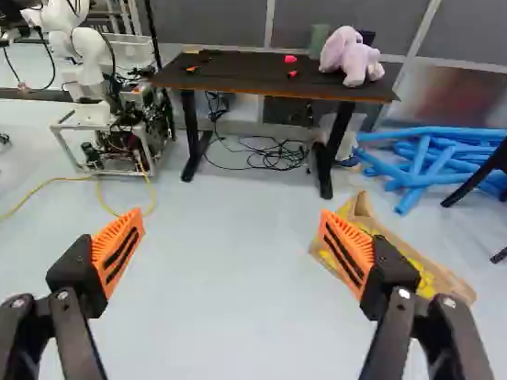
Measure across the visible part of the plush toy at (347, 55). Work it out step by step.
True size ~ 30.2 cm
Opposite edges: (325, 43), (383, 75)
Size in pixels = sqrt((383 - 325)**2 + (75 - 43)**2) = 66 px
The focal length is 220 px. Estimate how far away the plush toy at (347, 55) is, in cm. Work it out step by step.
Distance = focal length * true size / size in pixels = 220 * 30.2 / 66 = 100.7 cm
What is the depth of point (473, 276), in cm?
98.1
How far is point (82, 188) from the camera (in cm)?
142.8
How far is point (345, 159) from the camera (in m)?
1.505
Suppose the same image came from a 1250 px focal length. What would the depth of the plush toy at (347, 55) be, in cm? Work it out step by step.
Distance = focal length * true size / size in pixels = 1250 * 30.2 / 66 = 572.0 cm
